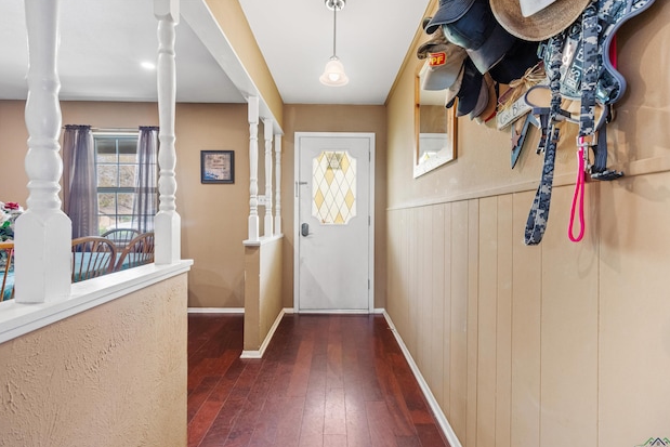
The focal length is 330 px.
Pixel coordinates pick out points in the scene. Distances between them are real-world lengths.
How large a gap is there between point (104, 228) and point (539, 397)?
167 inches

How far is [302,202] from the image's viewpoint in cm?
377

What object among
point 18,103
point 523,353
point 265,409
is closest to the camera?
point 523,353

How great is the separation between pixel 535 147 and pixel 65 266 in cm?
126

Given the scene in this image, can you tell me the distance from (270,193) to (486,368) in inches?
90.2

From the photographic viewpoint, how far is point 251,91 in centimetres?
245

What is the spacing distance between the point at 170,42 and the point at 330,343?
95.1 inches

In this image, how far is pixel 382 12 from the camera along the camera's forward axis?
209 cm

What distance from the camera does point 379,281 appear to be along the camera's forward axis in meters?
3.81

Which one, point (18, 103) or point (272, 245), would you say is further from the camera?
point (18, 103)

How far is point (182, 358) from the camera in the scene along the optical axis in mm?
1342

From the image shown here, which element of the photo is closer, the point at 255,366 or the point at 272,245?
the point at 255,366

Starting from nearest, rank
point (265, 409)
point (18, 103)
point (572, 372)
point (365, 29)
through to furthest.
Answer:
point (572, 372)
point (265, 409)
point (365, 29)
point (18, 103)

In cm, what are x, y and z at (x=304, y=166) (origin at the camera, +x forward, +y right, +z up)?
(377, -35, 65)

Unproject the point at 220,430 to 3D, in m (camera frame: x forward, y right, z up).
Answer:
(1.69, -0.59, -1.06)

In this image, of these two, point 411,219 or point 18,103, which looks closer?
point 411,219

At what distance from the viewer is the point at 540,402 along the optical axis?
3.13 feet

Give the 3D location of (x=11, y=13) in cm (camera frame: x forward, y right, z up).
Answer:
(222, -215, 139)

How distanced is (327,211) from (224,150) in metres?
1.37

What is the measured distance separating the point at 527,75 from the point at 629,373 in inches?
30.8

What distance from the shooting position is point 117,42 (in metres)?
2.55

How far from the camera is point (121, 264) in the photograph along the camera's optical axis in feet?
8.31

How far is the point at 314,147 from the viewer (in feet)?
12.4
